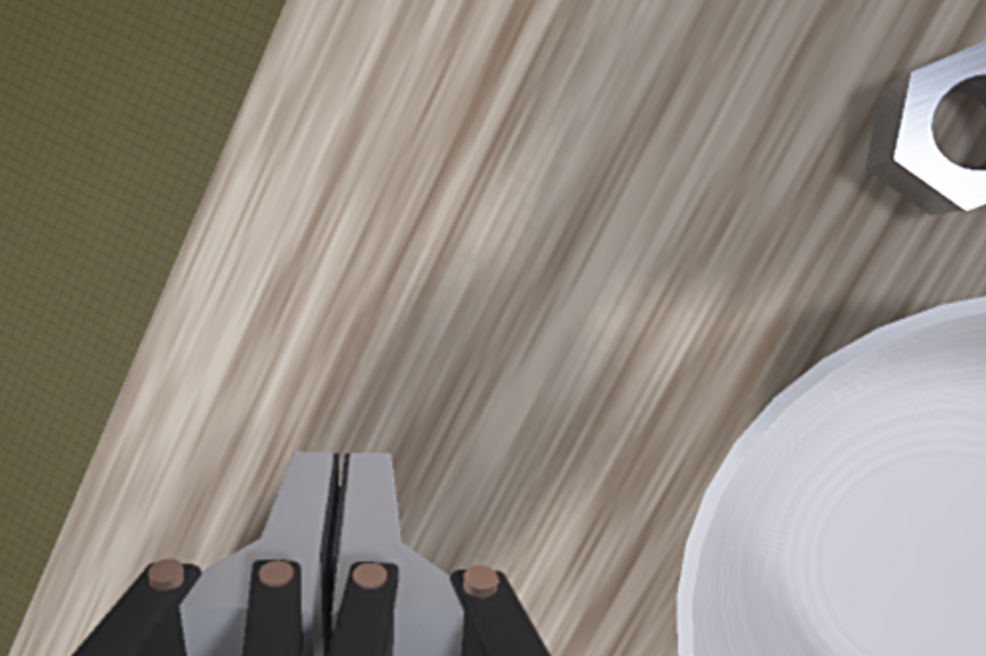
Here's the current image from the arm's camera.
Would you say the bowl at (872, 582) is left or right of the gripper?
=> right
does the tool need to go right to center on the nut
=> yes
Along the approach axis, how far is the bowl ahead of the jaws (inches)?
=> 1.3 inches
